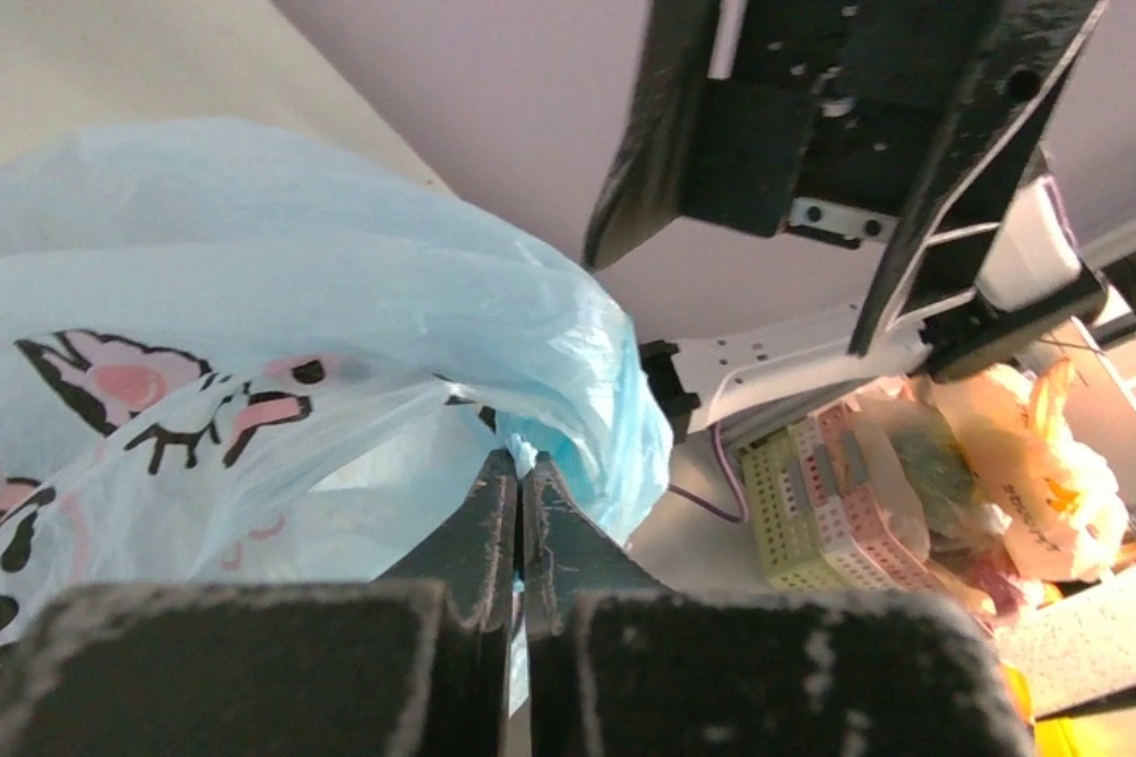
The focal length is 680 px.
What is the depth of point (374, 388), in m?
0.157
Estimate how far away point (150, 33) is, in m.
0.528
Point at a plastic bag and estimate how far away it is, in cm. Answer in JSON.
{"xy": [1048, 480], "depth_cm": 67.2}
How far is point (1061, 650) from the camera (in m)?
3.172
